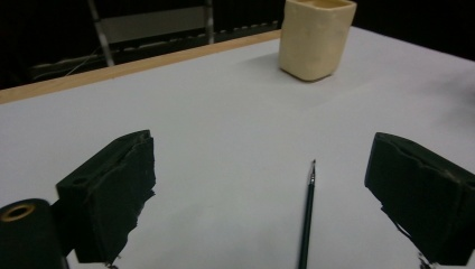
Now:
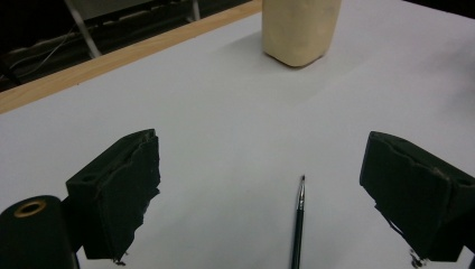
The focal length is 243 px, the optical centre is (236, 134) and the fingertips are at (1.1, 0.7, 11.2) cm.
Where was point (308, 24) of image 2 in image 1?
[321, 41]
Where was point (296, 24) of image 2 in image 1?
[311, 41]
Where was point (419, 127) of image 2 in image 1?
[418, 134]
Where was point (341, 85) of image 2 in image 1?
[347, 98]
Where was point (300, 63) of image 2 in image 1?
[312, 77]
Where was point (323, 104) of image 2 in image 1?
[331, 111]
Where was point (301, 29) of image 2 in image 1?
[315, 46]
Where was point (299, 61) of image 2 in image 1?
[311, 75]
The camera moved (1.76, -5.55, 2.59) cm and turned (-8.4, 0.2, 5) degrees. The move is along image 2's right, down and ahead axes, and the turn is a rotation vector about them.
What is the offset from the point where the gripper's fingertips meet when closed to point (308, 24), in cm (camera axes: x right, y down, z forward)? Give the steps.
In image 1: (321, 41)
Lens distortion: small
With the camera's turn undone = (321, 41) rotated by (8.4, -0.2, -5) degrees = (316, -10)
Shift in y = -10 - 24 = -34 px
Pixels from centre = -10 - 134 = -144 px
Depth = (focal length · move down - pixels from centre · move ahead) / shift = (243 · (-5.55) - (-144) · 2.59) / (-34) = (-1348.65 - (-372.96)) / (-34) = -975.69 / (-34) = 28.7 cm
Right of the camera = (x - centre x) · depth / focal length = (308 - 236) · 28.7 / 243 = 8.5 cm
Down from the camera = (y - centre y) · depth / focal length = (24 - 134) · 28.7 / 243 = -13.0 cm
Offset = (right, down, depth) - fingertips = (8.5, -13.0, 28.7) - (1.1, 0.7, 11.2) = (7.4, -13.7, 17.5) cm
Between the fingers? no
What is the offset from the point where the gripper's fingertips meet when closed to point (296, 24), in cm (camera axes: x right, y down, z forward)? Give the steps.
In image 1: (311, 41)
Lens distortion: small
With the camera's turn undone = (311, 41) rotated by (8.4, -0.2, -5) degrees = (305, -9)
Shift in y = -9 - 24 = -33 px
Pixels from centre = -9 - 134 = -143 px
Depth = (focal length · move down - pixels from centre · move ahead) / shift = (243 · (-5.55) - (-143) · 2.59) / (-33) = (-1348.65 - (-370.37)) / (-33) = -978.28 / (-33) = 29.6 cm
Right of the camera = (x - centre x) · depth / focal length = (296 - 236) · 29.6 / 243 = 7.3 cm
Down from the camera = (y - centre y) · depth / focal length = (24 - 134) · 29.6 / 243 = -13.4 cm
Offset = (right, down, depth) - fingertips = (7.3, -13.4, 29.6) - (1.1, 0.7, 11.2) = (6.2, -14.1, 18.4) cm
Between the fingers? no
